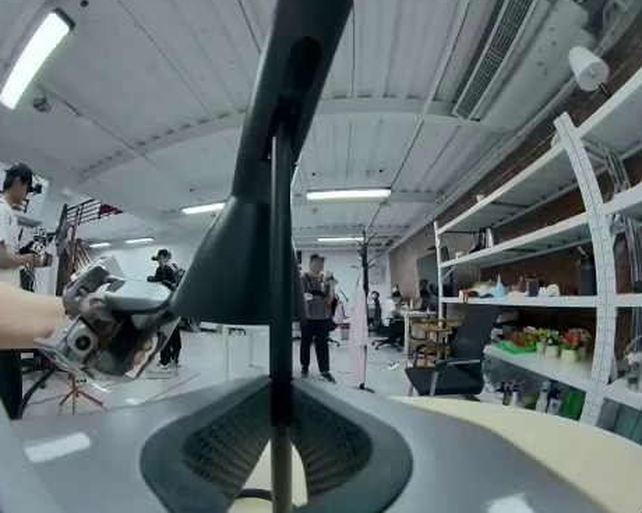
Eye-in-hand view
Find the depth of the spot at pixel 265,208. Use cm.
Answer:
13.0 centimetres
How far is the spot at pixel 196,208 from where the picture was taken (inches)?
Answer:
121.3 inches
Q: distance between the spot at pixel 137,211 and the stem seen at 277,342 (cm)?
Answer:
511.5 centimetres
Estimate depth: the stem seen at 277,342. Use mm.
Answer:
96 millimetres
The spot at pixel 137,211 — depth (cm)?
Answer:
339.0 centimetres
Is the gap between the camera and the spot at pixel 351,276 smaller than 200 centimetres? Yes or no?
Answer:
no
